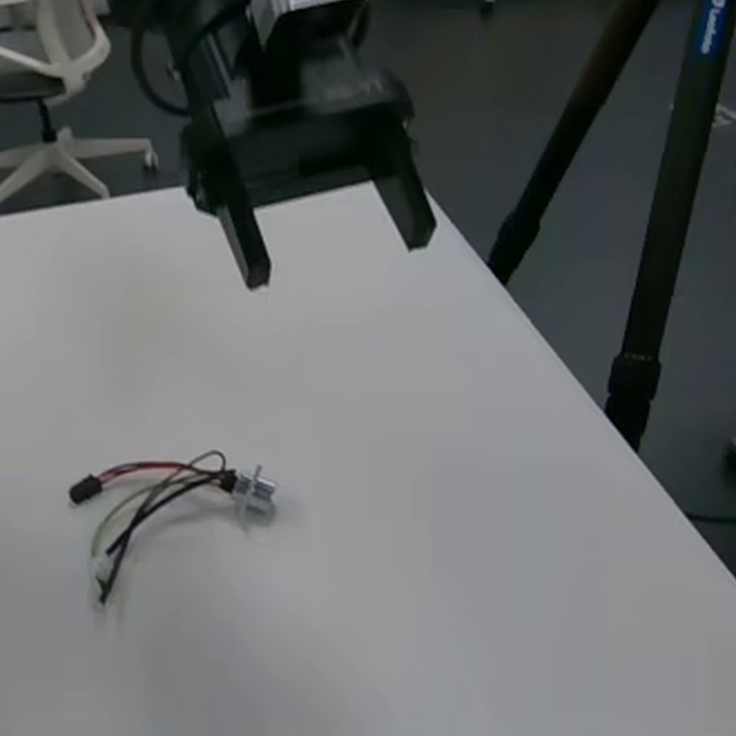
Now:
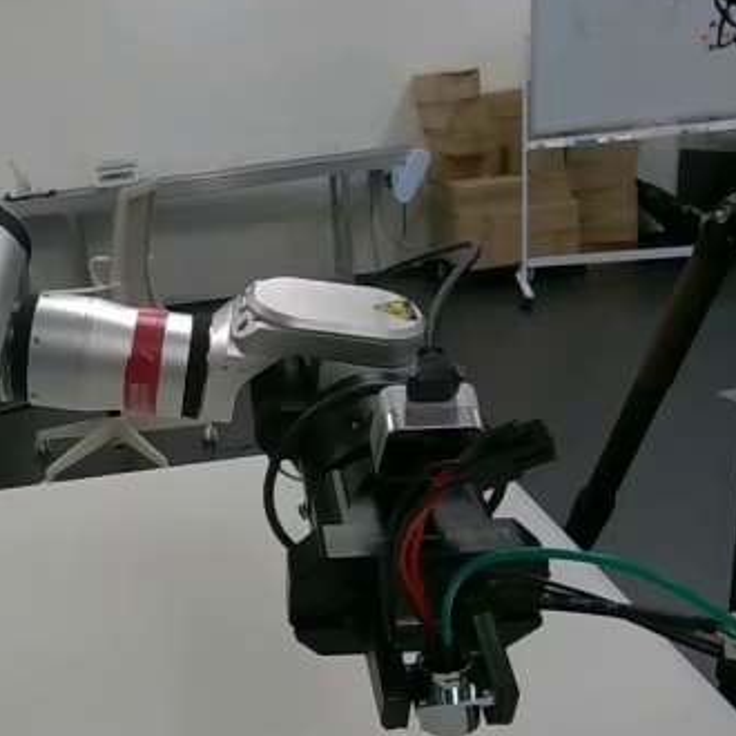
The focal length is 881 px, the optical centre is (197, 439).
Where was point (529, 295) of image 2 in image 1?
out of view
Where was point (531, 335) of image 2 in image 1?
[488, 44]
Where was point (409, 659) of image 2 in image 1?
moved
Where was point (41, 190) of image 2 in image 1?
out of view
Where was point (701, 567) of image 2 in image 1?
[627, 286]
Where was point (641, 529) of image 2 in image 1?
[575, 250]
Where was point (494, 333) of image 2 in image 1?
[449, 42]
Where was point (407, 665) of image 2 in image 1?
moved
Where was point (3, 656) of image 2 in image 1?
out of view
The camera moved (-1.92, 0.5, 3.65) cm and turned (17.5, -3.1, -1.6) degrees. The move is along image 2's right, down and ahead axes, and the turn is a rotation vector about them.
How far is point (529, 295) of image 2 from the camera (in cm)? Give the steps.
Match in image 1: out of view, so can't triangulate
Depth: about 432.3 cm
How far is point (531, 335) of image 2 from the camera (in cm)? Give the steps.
Match in image 1: (488, 44)
Lens distortion: small
With the camera's turn undone = (488, 44) rotated by (-17.5, 3.1, 1.6) degrees = (523, 340)
Disparity in x = 523 - 531 = -8 px, too small to triangulate
Depth: about 393.8 cm
